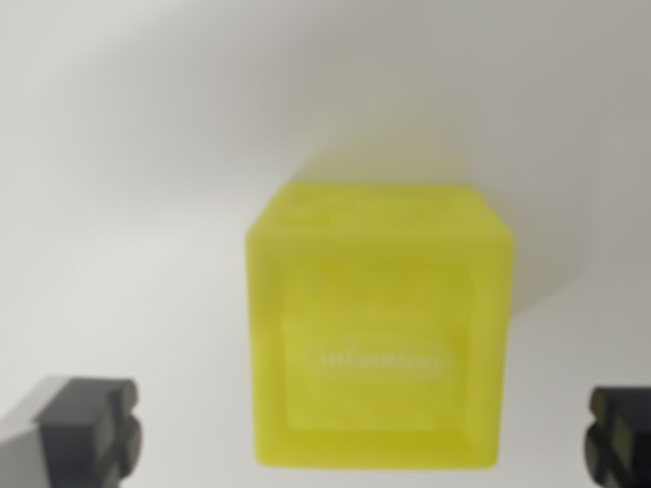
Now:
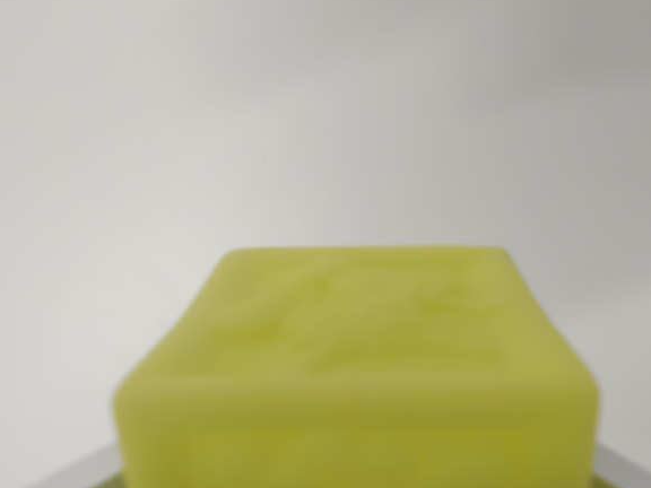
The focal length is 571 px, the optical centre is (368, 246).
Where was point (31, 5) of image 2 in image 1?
out of view
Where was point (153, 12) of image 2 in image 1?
out of view
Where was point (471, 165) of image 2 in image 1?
[535, 211]
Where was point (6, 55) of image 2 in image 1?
out of view
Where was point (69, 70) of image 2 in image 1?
out of view
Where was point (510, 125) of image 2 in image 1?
[600, 149]
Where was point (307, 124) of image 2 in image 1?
[272, 143]
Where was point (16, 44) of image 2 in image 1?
out of view
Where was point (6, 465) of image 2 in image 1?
out of view
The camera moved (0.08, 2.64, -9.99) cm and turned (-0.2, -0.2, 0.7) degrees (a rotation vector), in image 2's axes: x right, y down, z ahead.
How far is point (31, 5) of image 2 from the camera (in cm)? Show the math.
Same point in image 1: out of view, so can't triangulate
Estimated depth ≈ 24.3 cm
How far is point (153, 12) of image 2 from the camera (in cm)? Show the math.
Same point in image 1: out of view, so can't triangulate
Estimated depth ≈ 24.5 cm
